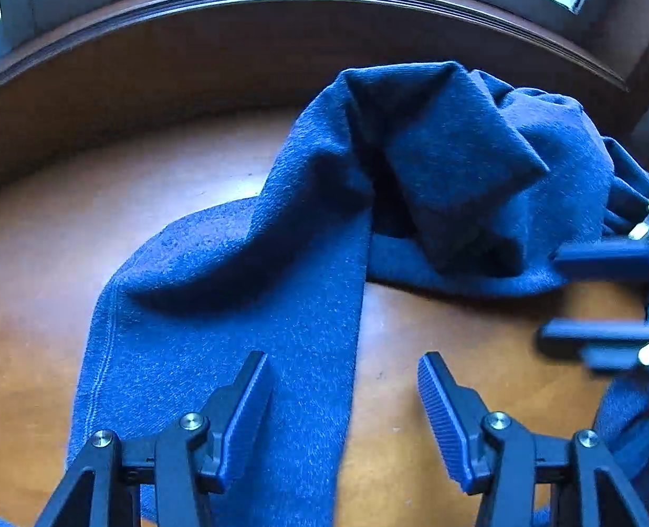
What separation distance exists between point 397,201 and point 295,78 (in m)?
0.142

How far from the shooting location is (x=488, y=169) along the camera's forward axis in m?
0.107

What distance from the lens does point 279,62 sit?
0.207 meters

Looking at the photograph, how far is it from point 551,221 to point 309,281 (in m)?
0.114

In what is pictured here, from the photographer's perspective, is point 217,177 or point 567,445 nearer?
point 567,445

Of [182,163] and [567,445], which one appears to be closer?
[567,445]

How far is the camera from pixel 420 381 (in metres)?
0.105

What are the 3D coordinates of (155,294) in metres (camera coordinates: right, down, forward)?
(-0.068, 0.012, 0.118)

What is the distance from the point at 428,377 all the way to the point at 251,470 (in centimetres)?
7.1

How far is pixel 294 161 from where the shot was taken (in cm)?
11.8

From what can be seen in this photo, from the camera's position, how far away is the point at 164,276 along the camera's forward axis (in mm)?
116

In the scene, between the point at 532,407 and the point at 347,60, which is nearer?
the point at 532,407

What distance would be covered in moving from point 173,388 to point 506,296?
149mm

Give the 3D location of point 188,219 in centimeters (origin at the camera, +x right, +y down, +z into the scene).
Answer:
(-6.6, -2.1, 14.6)

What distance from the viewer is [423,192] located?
129 millimetres

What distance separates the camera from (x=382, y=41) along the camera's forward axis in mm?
208

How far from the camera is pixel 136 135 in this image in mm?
188

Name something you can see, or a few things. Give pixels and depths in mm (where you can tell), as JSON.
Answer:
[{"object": "bunched mass", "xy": [469, 174], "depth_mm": 113}, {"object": "dark blue garment", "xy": [260, 311], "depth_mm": 131}, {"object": "raised wooden window sill", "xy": [301, 1]}, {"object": "wooden table", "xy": [28, 291]}]
